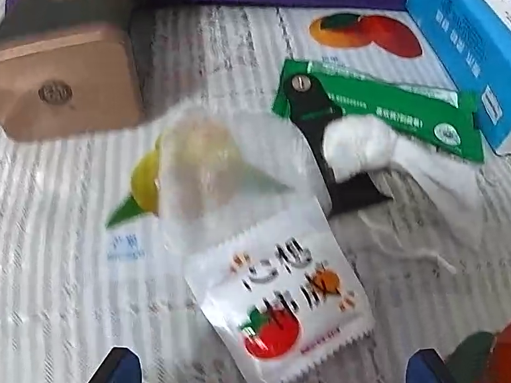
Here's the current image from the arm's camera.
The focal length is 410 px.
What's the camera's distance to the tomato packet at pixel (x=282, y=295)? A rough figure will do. about 16 centimeters
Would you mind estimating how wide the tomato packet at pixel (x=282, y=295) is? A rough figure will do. about 6 centimeters
